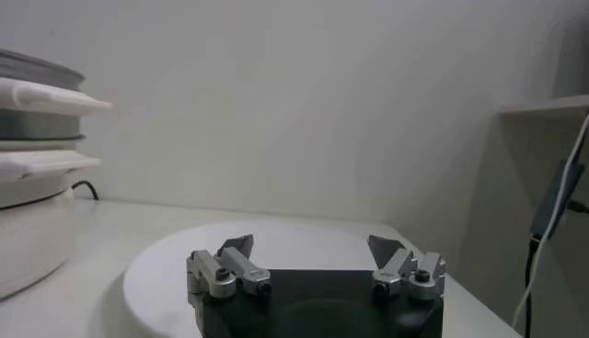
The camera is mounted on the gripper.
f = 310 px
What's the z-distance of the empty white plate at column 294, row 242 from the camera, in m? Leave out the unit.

0.470

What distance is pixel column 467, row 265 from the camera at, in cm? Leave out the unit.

74.3

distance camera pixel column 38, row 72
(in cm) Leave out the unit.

26.9

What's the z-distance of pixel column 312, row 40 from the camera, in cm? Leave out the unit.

62.4

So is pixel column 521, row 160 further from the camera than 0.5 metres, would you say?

Yes

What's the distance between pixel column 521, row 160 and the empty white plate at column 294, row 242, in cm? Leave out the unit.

60.2

